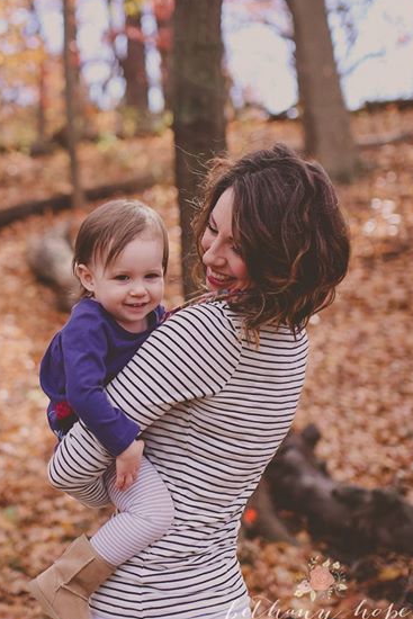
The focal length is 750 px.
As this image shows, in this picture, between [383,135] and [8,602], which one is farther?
[383,135]

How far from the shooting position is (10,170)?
1609 cm

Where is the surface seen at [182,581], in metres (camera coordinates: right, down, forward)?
(-0.06, 0.70, 2.00)

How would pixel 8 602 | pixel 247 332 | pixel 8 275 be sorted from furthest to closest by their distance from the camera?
pixel 8 275 > pixel 8 602 > pixel 247 332

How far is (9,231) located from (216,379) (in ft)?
37.6

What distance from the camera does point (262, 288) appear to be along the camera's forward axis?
1.90 meters

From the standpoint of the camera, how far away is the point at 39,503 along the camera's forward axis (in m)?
5.92

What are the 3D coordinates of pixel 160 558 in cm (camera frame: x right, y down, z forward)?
(-12, 64, 198)

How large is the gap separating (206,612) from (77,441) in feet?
1.83

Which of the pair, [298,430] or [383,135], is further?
[383,135]

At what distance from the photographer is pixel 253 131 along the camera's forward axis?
52.7 ft

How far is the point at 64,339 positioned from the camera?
2019 mm

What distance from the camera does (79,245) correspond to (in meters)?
2.16

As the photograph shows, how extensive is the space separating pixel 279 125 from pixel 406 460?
14102mm

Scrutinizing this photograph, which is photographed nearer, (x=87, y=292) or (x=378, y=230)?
(x=87, y=292)

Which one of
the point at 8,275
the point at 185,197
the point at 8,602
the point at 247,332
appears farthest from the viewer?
the point at 8,275

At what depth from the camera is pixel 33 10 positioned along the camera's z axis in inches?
824

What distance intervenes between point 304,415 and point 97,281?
5.29 meters

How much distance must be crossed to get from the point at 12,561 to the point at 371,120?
13.7 metres

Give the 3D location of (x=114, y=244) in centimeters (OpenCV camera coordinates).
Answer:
(-26, -18, 207)

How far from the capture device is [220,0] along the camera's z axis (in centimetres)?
394

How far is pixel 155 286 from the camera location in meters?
2.11

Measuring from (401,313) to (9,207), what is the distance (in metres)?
7.21
